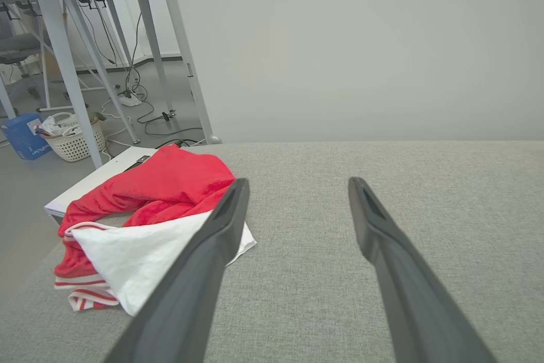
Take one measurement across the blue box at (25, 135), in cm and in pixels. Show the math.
Actual size ≈ 21.9 cm
Edges: (17, 116), (36, 158)
Size in pixels = √((36 - 17)² + (158 - 116)²) = 46 px
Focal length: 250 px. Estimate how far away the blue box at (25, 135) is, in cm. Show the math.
Depth = focal length · actual size / size in pixels = 250 · 21.9 / 46 = 119.0 cm
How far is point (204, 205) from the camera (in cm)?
27.9
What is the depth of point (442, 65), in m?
0.550
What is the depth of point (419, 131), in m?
0.646
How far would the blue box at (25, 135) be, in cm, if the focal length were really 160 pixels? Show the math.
Depth = focal length · actual size / size in pixels = 160 · 21.9 / 46 = 76.2 cm
